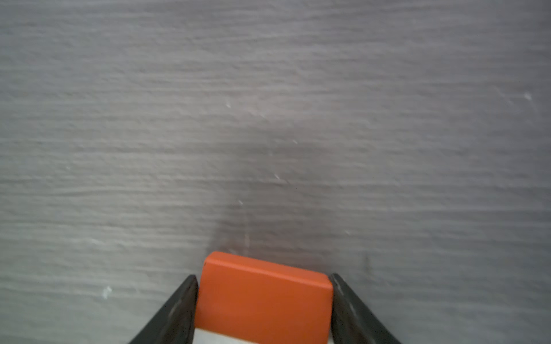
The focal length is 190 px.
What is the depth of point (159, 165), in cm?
11.0
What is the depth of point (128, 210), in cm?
10.9
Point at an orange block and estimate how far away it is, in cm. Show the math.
Location: (265, 302)
Opposite edges: (199, 289), (330, 316)
Size in the image = √((330 − 199)² + (316 − 289)²) = 134 px
Physical size ≈ 5.4 cm
Depth = focal length × physical size ÷ size in the image = 190 × 5.4 ÷ 134 = 7.7 cm
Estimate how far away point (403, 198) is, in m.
0.098
